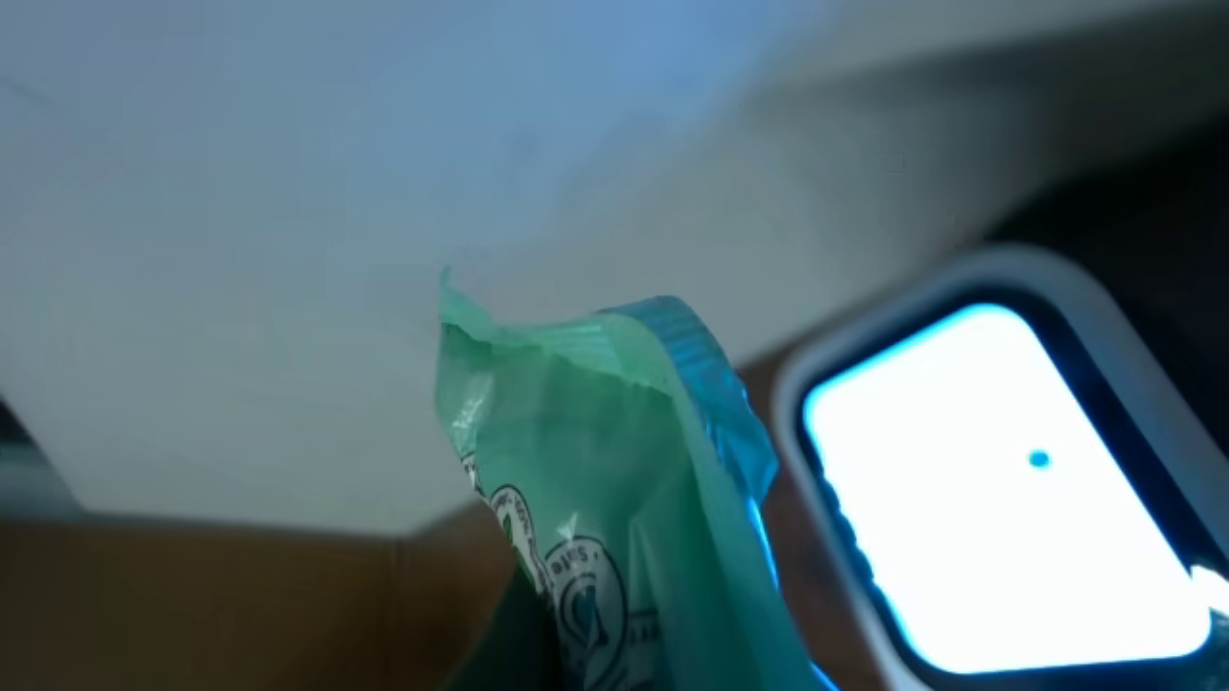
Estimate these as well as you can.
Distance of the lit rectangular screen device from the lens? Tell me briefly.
The lit rectangular screen device sits about 12.3 cm away.
